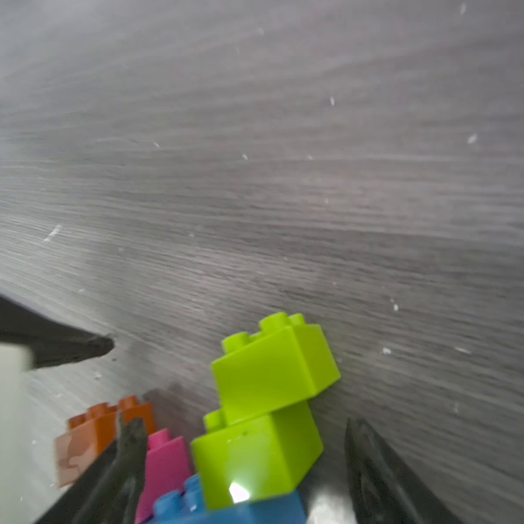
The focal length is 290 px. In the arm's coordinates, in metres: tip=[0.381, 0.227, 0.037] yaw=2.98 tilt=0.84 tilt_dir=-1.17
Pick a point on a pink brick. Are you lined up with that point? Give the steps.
Pink brick: pixel (168, 470)
Spot straight below the gripper: (259, 431)
Gap right in the picture ≈ -0.046 m
Gap up in the picture ≈ -0.022 m
Picture right, in the arm's axes = (cos(yaw), sin(yaw)) = (cos(2.98), sin(2.98)) = (-0.987, 0.161)
Picture up, in the arm's axes = (-sin(yaw), cos(yaw)) = (-0.161, -0.987)
Move = gap right * picture right + gap up * picture up = -0.046 * (-0.987, 0.161) + (-0.022) * (-0.161, -0.987) = (0.049, 0.014) m
New position = tip + move = (0.381, 0.227) + (0.049, 0.014) = (0.430, 0.241) m
Distance to move = sqrt(0.049^2 + 0.014^2) = 0.051 m
Lined up (within 0.02 m)? 0.051 >= 0.02, so no
